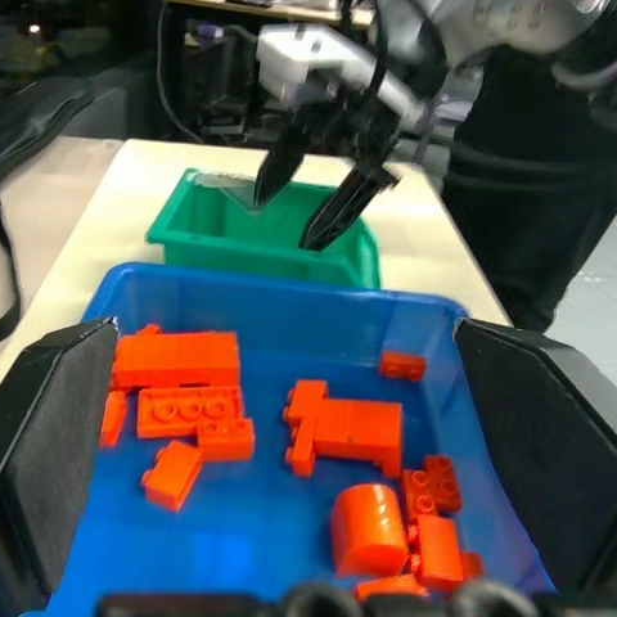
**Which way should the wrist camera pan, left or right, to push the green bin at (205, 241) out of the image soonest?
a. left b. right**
b

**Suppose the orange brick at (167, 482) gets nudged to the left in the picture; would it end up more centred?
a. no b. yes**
a

